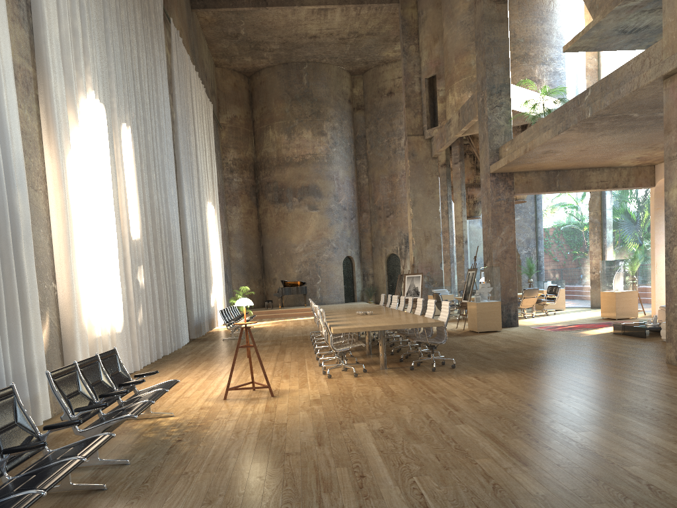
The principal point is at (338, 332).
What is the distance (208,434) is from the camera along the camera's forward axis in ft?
18.8

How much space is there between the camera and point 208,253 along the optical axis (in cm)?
1927

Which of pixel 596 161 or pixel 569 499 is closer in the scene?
pixel 569 499

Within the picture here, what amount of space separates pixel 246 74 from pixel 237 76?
0.64m

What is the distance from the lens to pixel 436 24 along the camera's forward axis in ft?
65.8

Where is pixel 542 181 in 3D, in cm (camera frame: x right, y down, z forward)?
(508, -376, 1448)

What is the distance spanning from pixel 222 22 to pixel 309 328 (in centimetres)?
1293

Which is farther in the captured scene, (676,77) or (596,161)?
(596,161)

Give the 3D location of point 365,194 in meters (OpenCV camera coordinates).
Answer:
(1.39, -7.01, 29.41)

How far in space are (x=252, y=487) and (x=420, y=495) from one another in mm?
1192

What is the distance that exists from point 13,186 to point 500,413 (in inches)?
216

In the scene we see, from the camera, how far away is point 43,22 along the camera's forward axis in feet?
23.4

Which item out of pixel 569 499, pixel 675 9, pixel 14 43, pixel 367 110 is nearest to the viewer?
pixel 569 499

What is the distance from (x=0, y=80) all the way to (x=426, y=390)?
226 inches

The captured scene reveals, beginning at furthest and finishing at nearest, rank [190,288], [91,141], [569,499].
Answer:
[190,288]
[91,141]
[569,499]

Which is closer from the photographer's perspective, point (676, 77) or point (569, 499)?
point (569, 499)

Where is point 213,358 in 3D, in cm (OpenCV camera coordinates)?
(-256, 54, 1189)

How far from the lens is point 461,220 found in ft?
67.3

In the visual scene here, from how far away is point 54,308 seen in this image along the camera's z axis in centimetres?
727

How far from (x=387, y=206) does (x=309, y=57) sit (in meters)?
7.60

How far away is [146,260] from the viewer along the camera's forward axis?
11.2m

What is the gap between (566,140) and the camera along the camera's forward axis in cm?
1117

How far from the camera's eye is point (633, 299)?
14914mm
